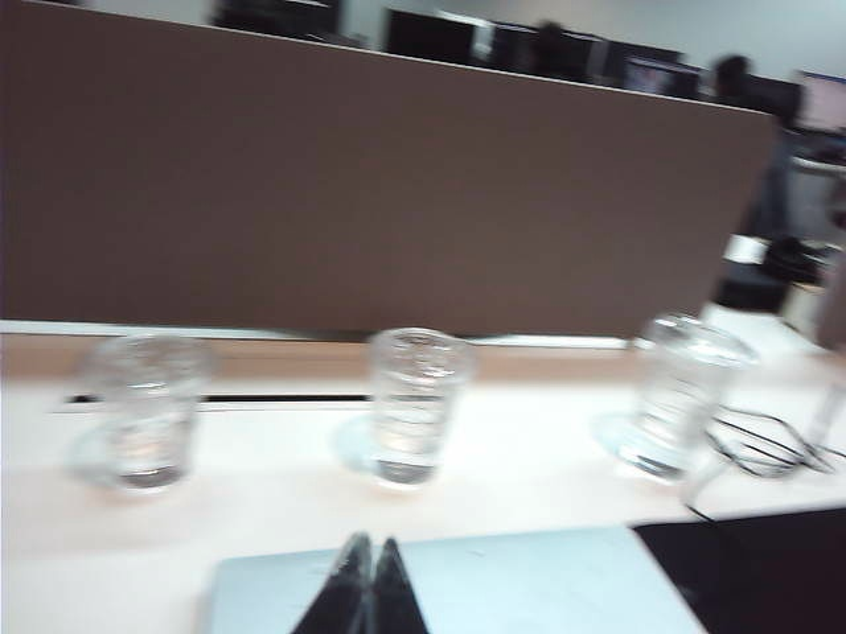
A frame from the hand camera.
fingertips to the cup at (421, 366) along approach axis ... 0.344 metres
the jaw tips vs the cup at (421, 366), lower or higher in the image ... lower
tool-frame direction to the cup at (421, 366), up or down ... down
